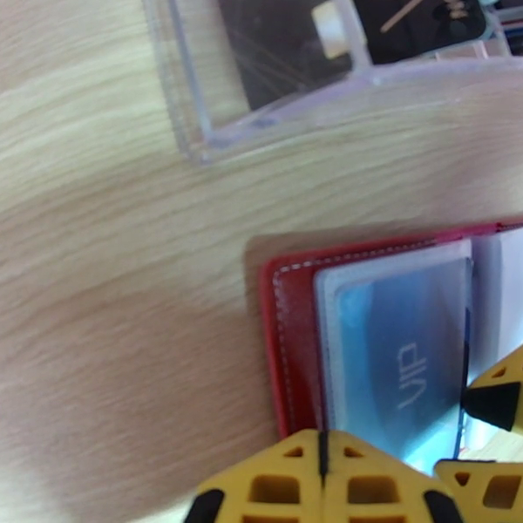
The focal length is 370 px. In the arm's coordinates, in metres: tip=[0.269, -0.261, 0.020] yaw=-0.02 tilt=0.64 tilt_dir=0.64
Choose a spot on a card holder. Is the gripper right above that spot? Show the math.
Card holder: at (288, 294)
Where the gripper would land: (301, 423)
Error right in the picture ≈ -0.007 m
Error up in the picture ≈ 0.042 m
Picture right, in the arm's axes = (cos(yaw), sin(yaw)) = (cos(-0.02), sin(-0.02)) = (1.000, -0.020)
Picture up, in the arm's axes = (-sin(yaw), cos(yaw)) = (0.020, 1.000)
Move = error right × picture right + error up × picture up = -0.007 × (1.000, -0.020) + 0.042 × (0.020, 1.000) = (-0.006, 0.042) m
Target = tip + move = (0.269, -0.261) + (-0.006, 0.042) = (0.263, -0.219) m
Length of the move = √((-0.006)² + 0.042²) = 0.042 m
Lined up (within 0.02 m)? 0.042 ≥ 0.02, so no
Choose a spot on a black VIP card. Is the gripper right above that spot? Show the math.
Black VIP card: at (406, 24)
Where the gripper would land: (301, 423)
Error right in the picture ≈ -0.007 m, ignoring height (the point only appears right of the landing spot because of the viewpoint)
Error up in the picture ≈ 0.092 m
Picture right, in the arm's axes = (cos(yaw), sin(yaw)) = (cos(-0.02), sin(-0.02)) = (1.000, -0.020)
Picture up, in the arm's axes = (-sin(yaw), cos(yaw)) = (0.020, 1.000)
Move = error right × picture right + error up × picture up = -0.007 × (1.000, -0.020) + 0.092 × (0.020, 1.000) = (-0.005, 0.092) m
Target = tip + move = (0.269, -0.261) + (-0.005, 0.092) = (0.264, -0.169) m
Length of the move = √((-0.005)² + 0.092²) = 0.092 m
Lined up (within 0.02 m)? 0.092 ≥ 0.02, so no
